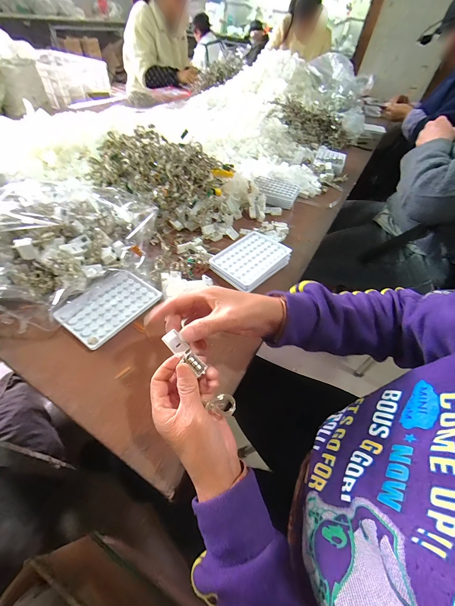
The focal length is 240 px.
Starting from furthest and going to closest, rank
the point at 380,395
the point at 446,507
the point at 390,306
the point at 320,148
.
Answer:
the point at 320,148 → the point at 390,306 → the point at 380,395 → the point at 446,507

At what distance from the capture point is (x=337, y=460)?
26.3 centimetres

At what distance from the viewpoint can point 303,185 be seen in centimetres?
69.9

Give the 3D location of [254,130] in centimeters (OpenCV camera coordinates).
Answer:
(8.9, -56.9, 80.8)

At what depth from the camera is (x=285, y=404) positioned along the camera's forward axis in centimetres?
51.9

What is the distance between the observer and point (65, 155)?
55.3cm

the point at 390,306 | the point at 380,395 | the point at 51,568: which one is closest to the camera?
the point at 380,395

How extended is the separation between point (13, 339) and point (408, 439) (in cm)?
47.9

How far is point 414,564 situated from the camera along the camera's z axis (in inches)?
5.96

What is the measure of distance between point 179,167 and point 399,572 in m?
0.607

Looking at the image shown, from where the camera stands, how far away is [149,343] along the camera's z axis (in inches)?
13.53

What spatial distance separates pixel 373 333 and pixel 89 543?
63.7 cm

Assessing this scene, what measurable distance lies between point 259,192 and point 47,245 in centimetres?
47.6

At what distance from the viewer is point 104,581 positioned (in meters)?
0.408

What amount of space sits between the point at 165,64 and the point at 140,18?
0.233 metres

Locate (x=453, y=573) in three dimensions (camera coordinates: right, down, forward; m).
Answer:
(0.130, 0.156, 0.141)

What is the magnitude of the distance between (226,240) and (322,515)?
1.500 ft

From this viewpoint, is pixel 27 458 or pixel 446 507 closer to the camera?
pixel 446 507

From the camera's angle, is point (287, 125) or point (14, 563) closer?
point (14, 563)

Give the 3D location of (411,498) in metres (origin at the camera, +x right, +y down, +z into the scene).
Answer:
(0.144, 0.153, 0.191)

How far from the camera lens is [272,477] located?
17.96 inches

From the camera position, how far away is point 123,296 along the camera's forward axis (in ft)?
1.289

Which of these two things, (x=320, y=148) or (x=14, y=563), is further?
(x=320, y=148)
